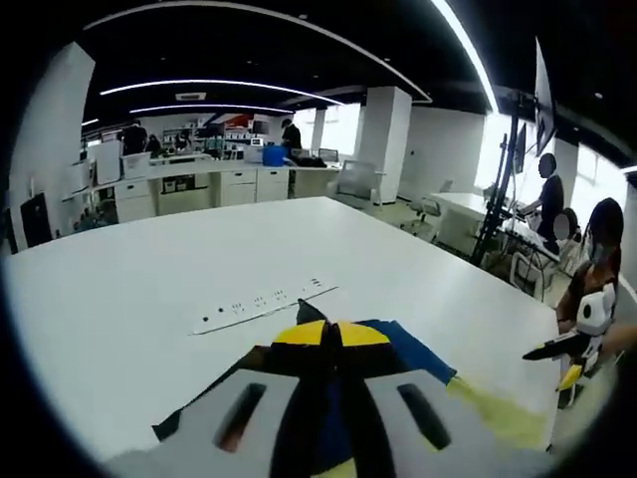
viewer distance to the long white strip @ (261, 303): 343 millimetres
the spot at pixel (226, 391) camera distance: 47 millimetres
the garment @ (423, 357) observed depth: 254 millimetres
